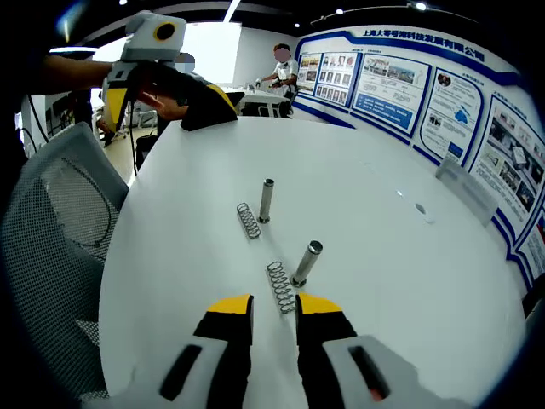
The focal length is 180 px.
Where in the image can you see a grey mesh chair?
[51,221]

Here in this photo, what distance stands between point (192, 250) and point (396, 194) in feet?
1.414

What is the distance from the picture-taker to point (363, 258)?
0.661ft

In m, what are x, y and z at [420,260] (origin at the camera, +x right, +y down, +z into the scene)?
(0.229, 0.078, 0.208)

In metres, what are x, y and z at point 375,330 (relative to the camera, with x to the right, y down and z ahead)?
(0.099, 0.119, 0.129)

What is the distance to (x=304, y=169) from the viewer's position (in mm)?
365

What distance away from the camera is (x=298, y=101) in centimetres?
371.6

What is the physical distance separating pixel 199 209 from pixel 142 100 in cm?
18.9

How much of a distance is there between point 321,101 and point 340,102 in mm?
569

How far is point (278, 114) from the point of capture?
2.263m

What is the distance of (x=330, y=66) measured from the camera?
2464 mm

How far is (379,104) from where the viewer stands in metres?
1.865

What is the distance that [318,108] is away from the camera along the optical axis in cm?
312.8

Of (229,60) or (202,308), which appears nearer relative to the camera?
(202,308)

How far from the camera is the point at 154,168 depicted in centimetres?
29.4

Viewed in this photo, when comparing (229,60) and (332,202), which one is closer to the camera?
(332,202)

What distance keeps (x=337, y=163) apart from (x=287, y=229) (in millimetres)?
286

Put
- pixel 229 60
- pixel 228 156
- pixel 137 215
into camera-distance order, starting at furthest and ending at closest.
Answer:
1. pixel 229 60
2. pixel 228 156
3. pixel 137 215
